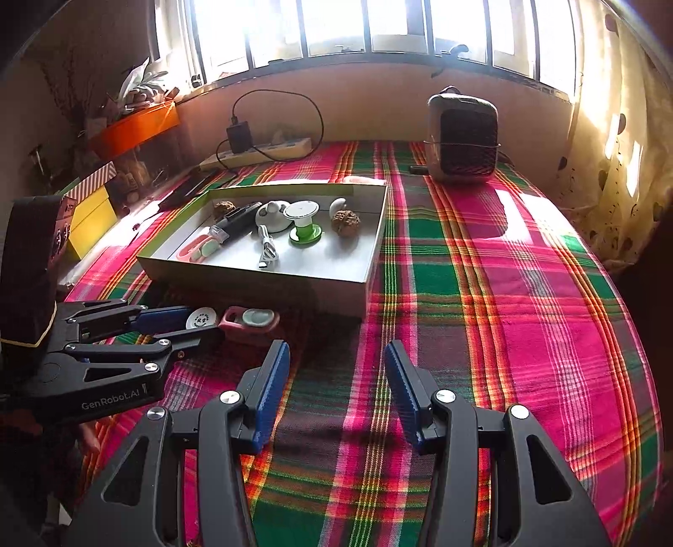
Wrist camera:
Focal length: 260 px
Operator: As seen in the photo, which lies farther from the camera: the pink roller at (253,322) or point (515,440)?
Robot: The pink roller at (253,322).
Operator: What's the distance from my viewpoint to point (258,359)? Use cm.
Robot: ~16.7 cm.
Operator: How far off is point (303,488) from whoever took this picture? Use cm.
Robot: ~10.4 cm.
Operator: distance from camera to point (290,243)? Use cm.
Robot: ~25.6 cm.
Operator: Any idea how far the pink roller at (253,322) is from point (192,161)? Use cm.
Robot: ~69.1 cm.
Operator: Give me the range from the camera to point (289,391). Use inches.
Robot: ~5.9 in.
